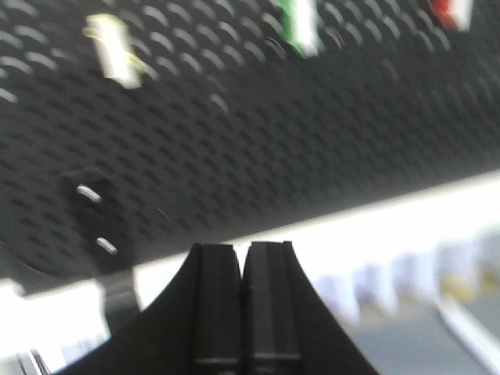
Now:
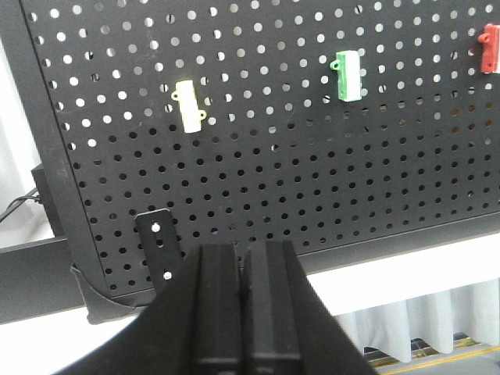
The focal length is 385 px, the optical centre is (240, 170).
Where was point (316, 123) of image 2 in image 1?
[260, 70]
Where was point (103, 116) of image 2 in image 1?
[8, 60]
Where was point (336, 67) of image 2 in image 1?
[281, 6]
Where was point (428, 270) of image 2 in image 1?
[374, 224]
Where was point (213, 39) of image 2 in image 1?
out of view
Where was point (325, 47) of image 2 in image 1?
out of view
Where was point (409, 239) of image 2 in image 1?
[357, 194]
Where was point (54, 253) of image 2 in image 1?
out of view
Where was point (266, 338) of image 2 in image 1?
on the gripper
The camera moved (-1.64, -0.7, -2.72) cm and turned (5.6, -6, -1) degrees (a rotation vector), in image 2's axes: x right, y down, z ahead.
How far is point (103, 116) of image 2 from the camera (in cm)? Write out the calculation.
Same point in image 1: (8, 60)
Lens distortion: small
Corrected for the turn = (8, 60) rotated by (-5.6, 6, 1) degrees = (66, 101)
Parallax in x = 66 - 103 = -37 px
Pixels from centre = 66 - 240 = -174 px
Depth = (focal length * move right - pixels from centre * move ahead) / parallax = (385 * (-1.64) - (-174) * (-2.72)) / (-37) = (-631.4 - 473.28) / (-37) = -1104.68 / (-37) = 29.9 cm
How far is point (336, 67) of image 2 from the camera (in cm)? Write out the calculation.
Same point in image 1: (281, 6)
Lens distortion: small
Corrected for the turn = (281, 6) rotated by (-5.6, 6, 1) degrees = (323, 48)
Parallax in y = 48 - 67 = -19 px
Pixels from centre = 48 - 170 = -122 px
Depth = (focal length * move down - pixels from centre * move ahead) / parallax = (385 * (-0.7) - (-122) * (-2.72)) / (-19) = (-269.5 - 331.84) / (-19) = -601.34 / (-19) = 31.6 cm
